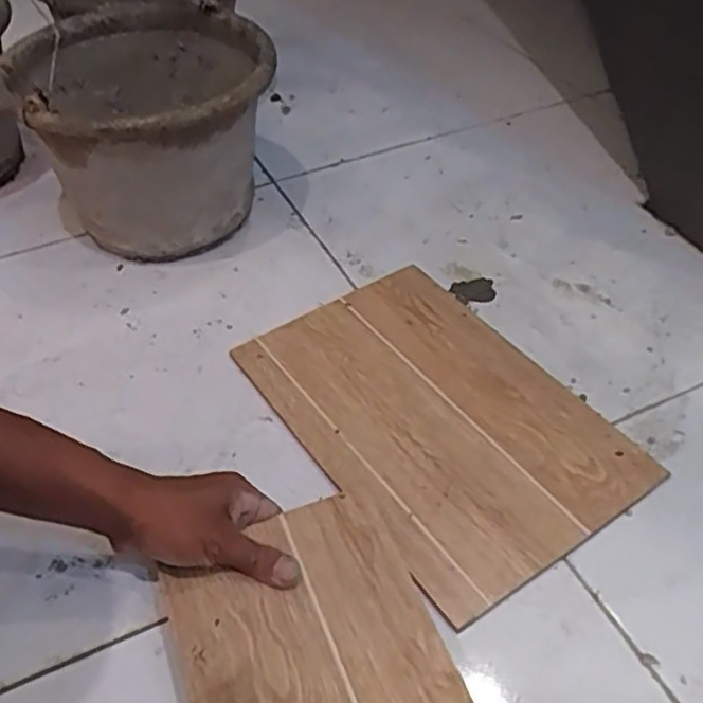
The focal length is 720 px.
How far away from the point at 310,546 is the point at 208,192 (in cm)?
40.4

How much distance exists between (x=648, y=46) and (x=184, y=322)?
676 millimetres

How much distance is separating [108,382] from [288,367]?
6.78 inches

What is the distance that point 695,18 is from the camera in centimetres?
78.9

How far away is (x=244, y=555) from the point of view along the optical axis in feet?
1.677

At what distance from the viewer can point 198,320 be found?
0.735 meters

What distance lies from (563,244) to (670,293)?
0.124 metres

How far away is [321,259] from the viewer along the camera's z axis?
817 millimetres

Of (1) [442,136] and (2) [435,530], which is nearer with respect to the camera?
(2) [435,530]

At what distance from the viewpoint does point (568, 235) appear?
32.68 inches

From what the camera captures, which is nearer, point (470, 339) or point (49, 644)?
point (49, 644)

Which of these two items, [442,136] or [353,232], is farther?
[442,136]

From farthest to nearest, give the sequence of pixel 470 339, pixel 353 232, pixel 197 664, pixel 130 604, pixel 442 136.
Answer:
pixel 442 136 → pixel 353 232 → pixel 470 339 → pixel 130 604 → pixel 197 664

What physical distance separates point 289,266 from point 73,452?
0.382m

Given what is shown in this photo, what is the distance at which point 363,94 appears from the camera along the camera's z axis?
3.567 feet

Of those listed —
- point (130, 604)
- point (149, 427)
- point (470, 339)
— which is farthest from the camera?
point (470, 339)

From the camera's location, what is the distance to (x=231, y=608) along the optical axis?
496 millimetres

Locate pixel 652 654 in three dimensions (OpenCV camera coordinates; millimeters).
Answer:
(208, 210, 505)

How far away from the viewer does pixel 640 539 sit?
0.575 metres

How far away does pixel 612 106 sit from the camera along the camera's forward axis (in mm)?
1013

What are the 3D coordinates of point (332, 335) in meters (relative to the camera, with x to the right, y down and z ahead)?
(-0.018, -0.016, 0.711)

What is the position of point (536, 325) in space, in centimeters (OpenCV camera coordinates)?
(18.6, -2.6, 73.6)

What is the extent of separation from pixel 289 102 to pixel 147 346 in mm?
521
